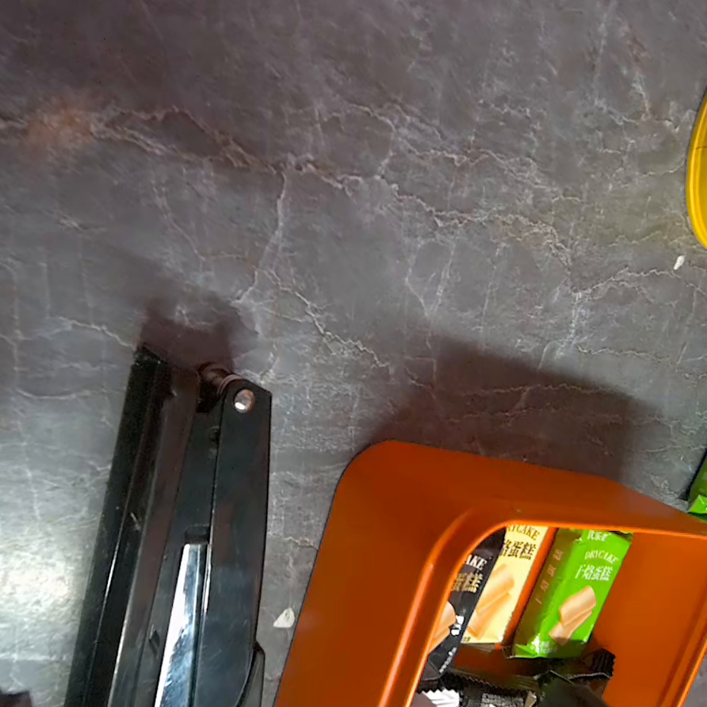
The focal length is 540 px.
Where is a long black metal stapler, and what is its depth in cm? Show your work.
Location: (166, 676)
Endpoints: (83, 613), (259, 646)
Apparent size = √((259 − 83)² + (646 − 613)²) = 179 px
True size ≈ 5.5 cm
Distance = focal length × true size / apparent size = 540 × 5.5 / 179 = 16.6 cm
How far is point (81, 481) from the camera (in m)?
0.157
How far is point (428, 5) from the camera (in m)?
0.165
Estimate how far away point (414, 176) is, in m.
0.179
